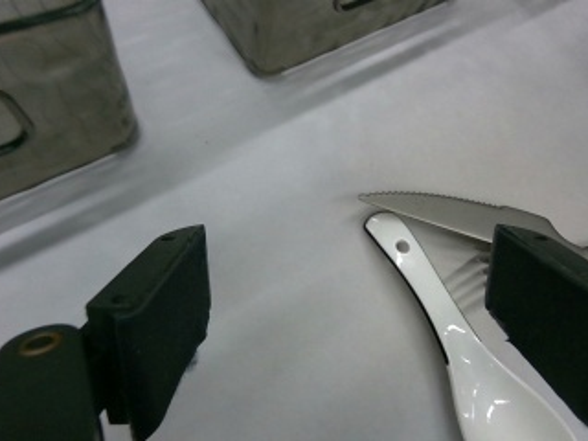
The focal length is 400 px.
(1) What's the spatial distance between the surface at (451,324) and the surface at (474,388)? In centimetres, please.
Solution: 2.9
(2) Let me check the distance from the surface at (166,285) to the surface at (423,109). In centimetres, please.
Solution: 17.6
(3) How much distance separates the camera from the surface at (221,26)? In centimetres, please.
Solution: 19.7
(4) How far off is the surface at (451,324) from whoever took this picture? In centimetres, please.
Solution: 16.7
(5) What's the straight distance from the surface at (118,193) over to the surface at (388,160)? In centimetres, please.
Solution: 12.2
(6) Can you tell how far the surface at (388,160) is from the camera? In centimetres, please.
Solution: 19.3
